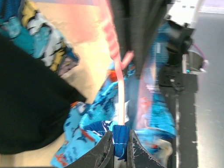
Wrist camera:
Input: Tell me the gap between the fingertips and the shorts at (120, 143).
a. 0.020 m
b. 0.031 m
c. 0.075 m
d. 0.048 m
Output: b. 0.031 m
